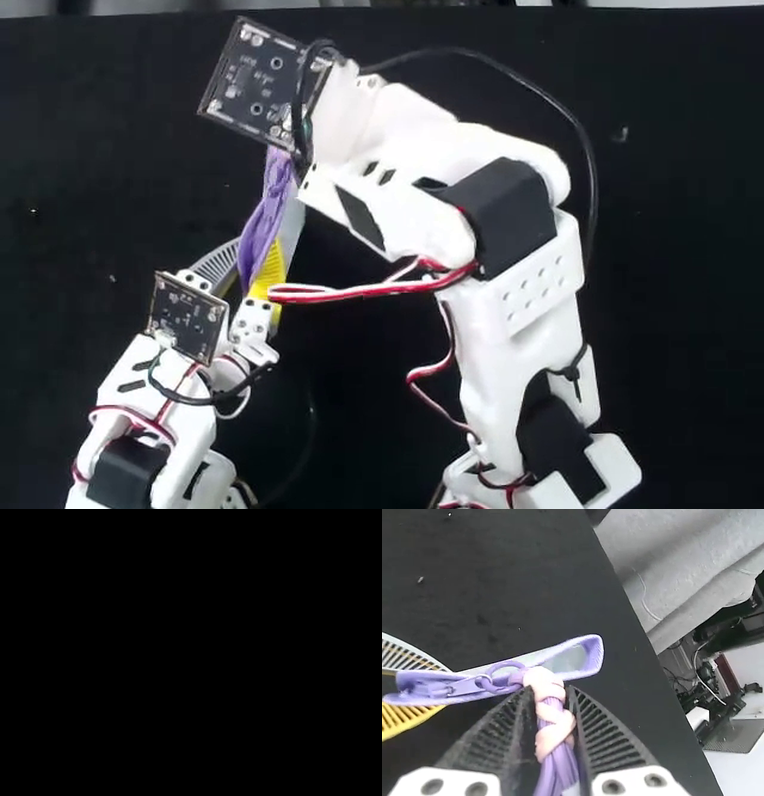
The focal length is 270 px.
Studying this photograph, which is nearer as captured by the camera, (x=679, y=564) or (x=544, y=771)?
(x=544, y=771)

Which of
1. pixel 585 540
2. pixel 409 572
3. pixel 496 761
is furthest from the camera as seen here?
pixel 585 540

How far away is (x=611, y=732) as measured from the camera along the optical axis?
0.320ft

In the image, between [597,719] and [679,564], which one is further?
[679,564]

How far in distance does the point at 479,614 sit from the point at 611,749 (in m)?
0.32

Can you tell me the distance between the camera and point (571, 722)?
0.11 metres

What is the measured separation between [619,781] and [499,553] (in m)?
0.40

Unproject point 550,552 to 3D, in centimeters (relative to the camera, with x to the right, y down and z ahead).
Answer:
(-3.1, -16.5, 45.7)

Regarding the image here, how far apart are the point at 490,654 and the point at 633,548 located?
0.38 metres

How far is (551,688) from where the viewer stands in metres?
0.13

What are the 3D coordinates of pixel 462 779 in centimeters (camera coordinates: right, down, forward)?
(-2.9, 3.5, 7.4)

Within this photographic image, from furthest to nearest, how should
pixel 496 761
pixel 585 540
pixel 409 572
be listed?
1. pixel 585 540
2. pixel 409 572
3. pixel 496 761

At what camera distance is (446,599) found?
0.35 metres

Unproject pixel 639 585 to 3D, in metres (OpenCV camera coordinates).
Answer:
(0.156, -0.143, 0.604)

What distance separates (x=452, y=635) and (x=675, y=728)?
0.40 meters

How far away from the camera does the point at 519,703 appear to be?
0.11 m

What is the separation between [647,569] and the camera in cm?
58.4

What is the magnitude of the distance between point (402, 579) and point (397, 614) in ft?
0.15

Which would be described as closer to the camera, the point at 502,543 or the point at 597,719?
the point at 597,719

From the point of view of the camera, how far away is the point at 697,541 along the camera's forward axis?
507 millimetres

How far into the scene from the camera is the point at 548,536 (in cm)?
46.2

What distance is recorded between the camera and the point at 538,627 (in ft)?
1.34

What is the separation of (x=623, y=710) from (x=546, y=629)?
18.2 centimetres
